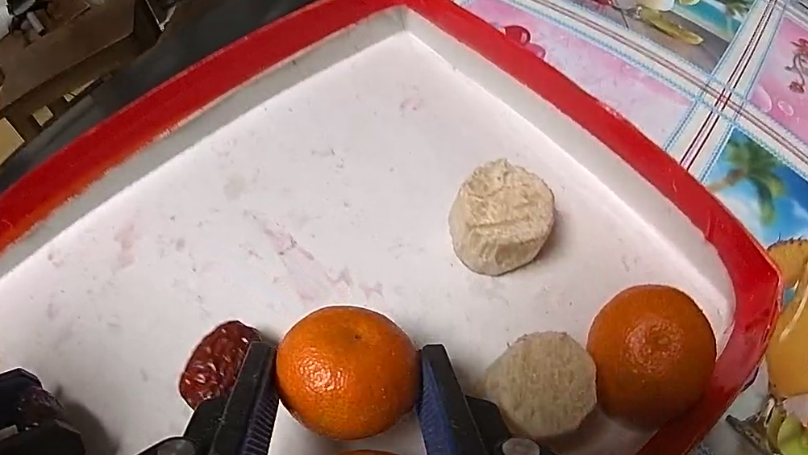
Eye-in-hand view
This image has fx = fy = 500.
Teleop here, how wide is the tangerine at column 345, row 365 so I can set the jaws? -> Roughly 0.033m
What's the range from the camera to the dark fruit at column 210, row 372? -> Roughly 0.129m
